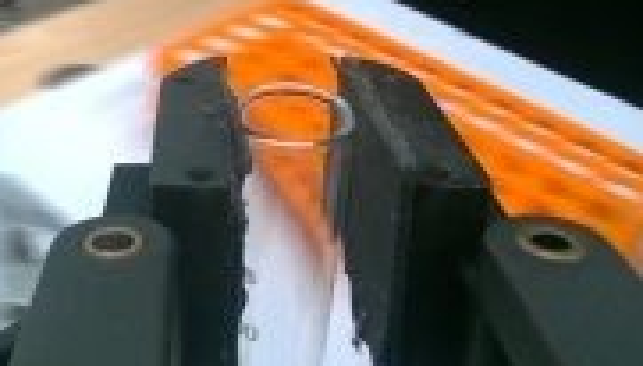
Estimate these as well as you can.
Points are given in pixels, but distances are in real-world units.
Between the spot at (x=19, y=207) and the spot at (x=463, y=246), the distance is 203mm.
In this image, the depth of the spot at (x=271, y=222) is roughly 94mm.
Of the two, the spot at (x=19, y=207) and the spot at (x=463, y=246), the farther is the spot at (x=19, y=207).
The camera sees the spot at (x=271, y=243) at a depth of 95mm.
